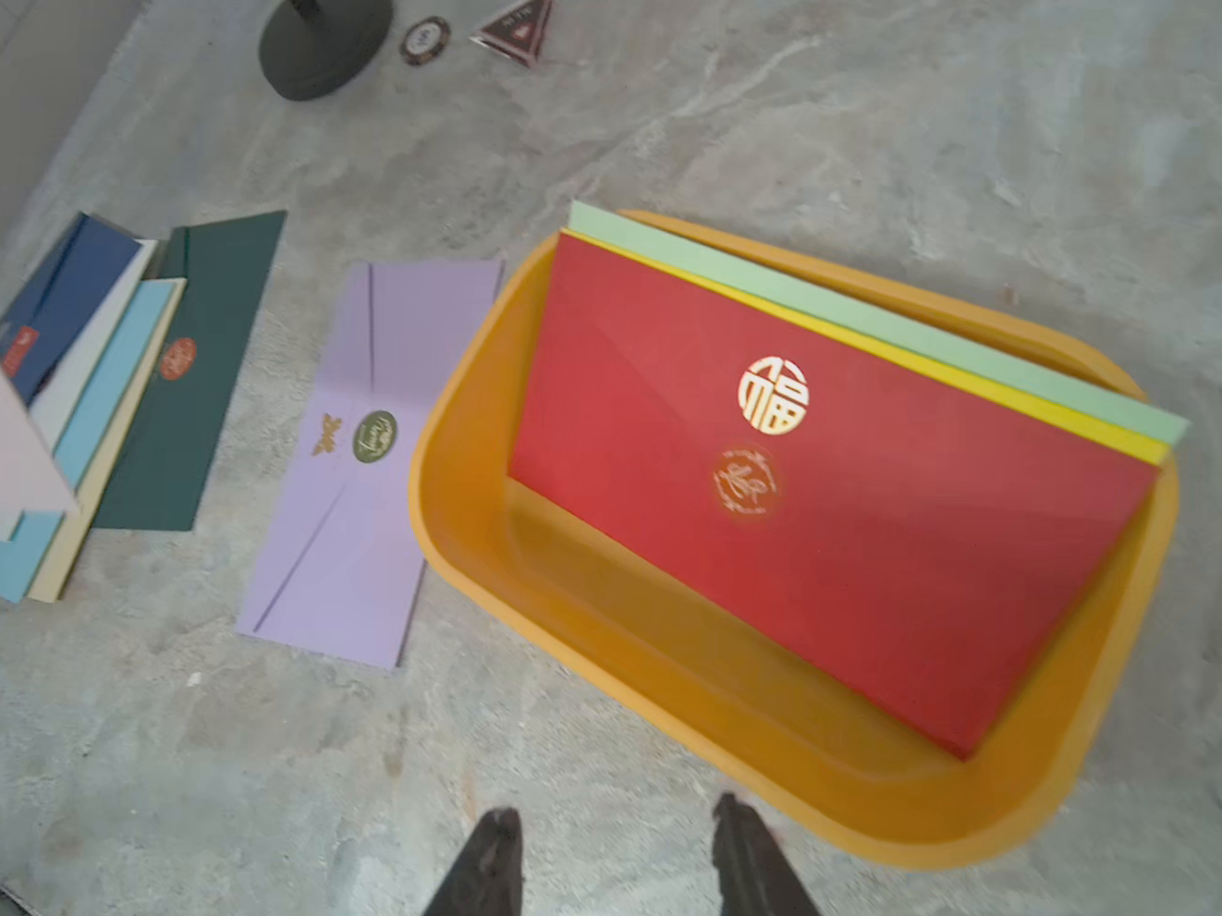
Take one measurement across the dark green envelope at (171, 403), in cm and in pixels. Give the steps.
Real size ≈ 22.1 cm
Opposite edges: (134, 529), (226, 222)
Apparent size = √((226 - 134)² + (529 - 222)²) = 320 px
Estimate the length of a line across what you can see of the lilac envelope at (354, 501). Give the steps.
Real size ≈ 22.4 cm
Opposite edges: (315, 651), (417, 263)
Apparent size = √((417 - 315)² + (651 - 263)²) = 401 px
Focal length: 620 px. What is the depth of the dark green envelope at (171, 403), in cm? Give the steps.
Depth = focal length × real size / apparent size = 620 × 22.1 / 320 = 42.8 cm
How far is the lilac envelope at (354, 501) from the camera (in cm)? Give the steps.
Depth = focal length × real size / apparent size = 620 × 22.4 / 401 = 34.6 cm
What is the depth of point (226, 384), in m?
0.412
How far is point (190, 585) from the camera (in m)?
0.369
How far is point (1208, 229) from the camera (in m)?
0.263
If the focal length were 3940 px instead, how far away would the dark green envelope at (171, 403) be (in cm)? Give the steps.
Depth = focal length × real size / apparent size = 3940 × 22.1 / 320 = 272.1 cm
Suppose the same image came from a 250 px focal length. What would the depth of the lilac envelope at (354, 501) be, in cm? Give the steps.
Depth = focal length × real size / apparent size = 250 × 22.4 / 401 = 14.0 cm
